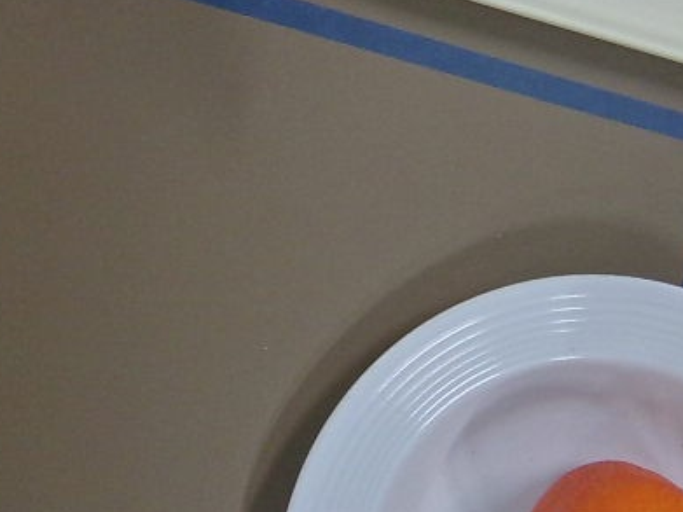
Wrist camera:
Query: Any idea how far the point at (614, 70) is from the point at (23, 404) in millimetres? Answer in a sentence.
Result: The distance is about 240 millimeters.
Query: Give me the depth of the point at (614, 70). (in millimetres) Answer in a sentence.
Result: The depth is 297 millimeters.
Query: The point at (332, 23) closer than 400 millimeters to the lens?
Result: Yes.
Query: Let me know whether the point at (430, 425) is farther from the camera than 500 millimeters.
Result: No.
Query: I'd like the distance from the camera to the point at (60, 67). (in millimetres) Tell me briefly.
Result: Roughly 260 millimeters.
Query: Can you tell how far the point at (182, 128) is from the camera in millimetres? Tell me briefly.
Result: Approximately 271 millimeters.
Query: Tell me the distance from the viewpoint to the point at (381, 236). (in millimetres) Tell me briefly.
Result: 291 millimeters from the camera.
